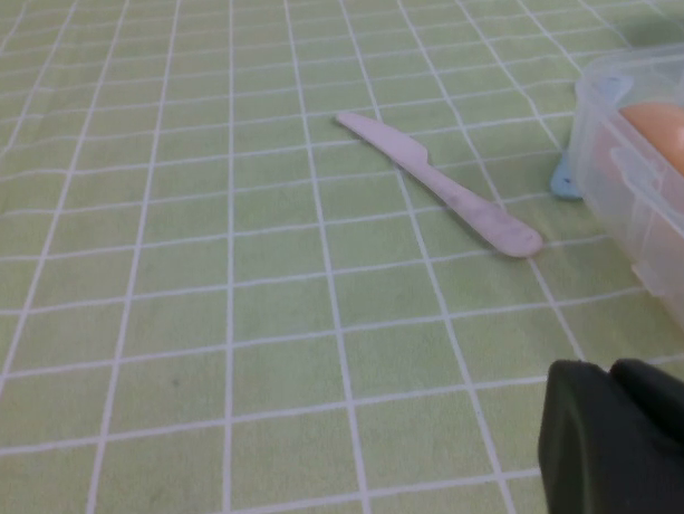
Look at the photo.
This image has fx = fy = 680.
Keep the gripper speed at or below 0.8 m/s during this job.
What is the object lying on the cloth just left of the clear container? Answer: It is a pale pink toy-like or plastic knife.
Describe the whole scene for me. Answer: A green cloth with a pale grid pattern covers the surface, and a light pink knife lies on it. At the right edge is a translucent container with something orange inside, and a blue item sits beside it. A dark gripper part shows in the lower right corner.
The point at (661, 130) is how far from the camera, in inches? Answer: 12.5 inches
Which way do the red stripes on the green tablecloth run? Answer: The lines on the green cloth are white or pale, not red, and they cross in both directions to form a grid.
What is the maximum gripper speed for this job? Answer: 0.8 m/s
